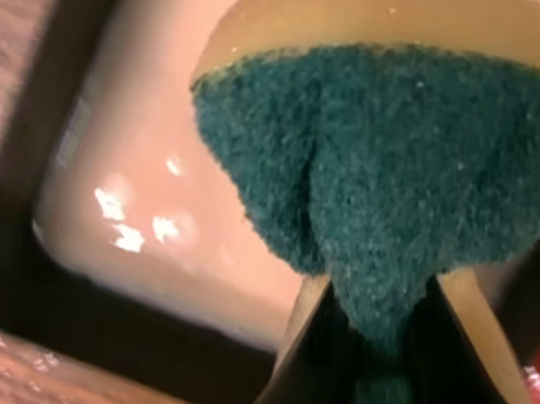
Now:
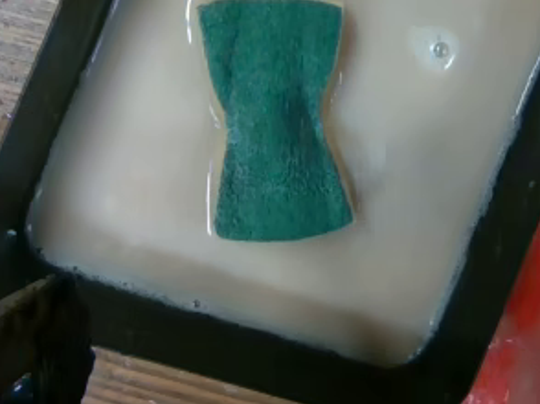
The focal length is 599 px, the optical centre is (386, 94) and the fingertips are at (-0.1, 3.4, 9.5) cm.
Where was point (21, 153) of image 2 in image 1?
[21, 158]
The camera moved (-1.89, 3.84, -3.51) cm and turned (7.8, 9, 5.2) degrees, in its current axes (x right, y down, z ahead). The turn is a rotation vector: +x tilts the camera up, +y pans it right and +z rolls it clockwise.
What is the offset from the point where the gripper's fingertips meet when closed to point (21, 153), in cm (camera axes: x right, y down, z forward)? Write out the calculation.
In image 1: (21, 158)
Lens distortion: small
Corrected for the turn = (21, 158) rotated by (-7.8, -9, -5.2) degrees = (-124, 299)
Disparity in y = 299 − 153 = 146 px
Pixels from centre = 299 − 94 = 205 px
Depth = (focal length × move down − pixels from centre × move ahead) / disparity = (599 × 3.84 − 205 × (-3.51)) / 146 = (2300.16 − (-719.55)) / 146 = 3019.71 / 146 = 20.7 cm
Right of the camera ≈ -12.8 cm
Down from the camera ≈ 2.1 cm
Offset = (right, down, depth) − fingertips = (-12.8, 2.1, 20.7) − (-0.1, 3.4, 9.5) = (-12.7, -1.3, 11.2) cm
Between the fingers? no
